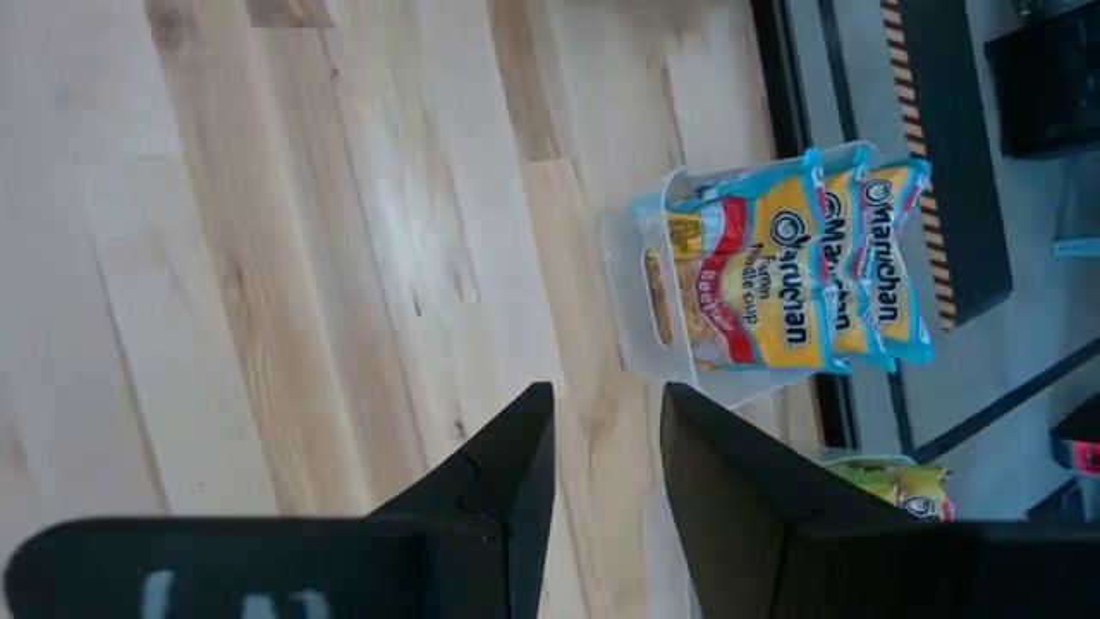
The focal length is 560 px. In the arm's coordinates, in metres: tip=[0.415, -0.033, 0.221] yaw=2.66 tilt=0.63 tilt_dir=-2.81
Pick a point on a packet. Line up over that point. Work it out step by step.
Packet: at (896, 183)
Going straight down, the gripper lands at: (396, 374)
Error right in the picture: about 0.301 m
Error up in the picture: about 0.125 m
Picture right, in the arm's axes = (cos(yaw), sin(yaw)) = (cos(2.66), sin(2.66)) = (-0.886, 0.463)
Picture up, in the arm's axes = (-sin(yaw), cos(yaw)) = (-0.463, -0.886)
Move = error right * picture right + error up * picture up = 0.301 * (-0.886, 0.463) + 0.125 * (-0.463, -0.886) = (-0.325, 0.029) m
Goal = tip + move = (0.415, -0.033) + (-0.325, 0.029) = (0.090, -0.004) m
Distance to move = sqrt((-0.325)^2 + 0.029^2) = 0.326 m
Lined up before the move (within 0.02 m)? 0.326 >= 0.02, so no
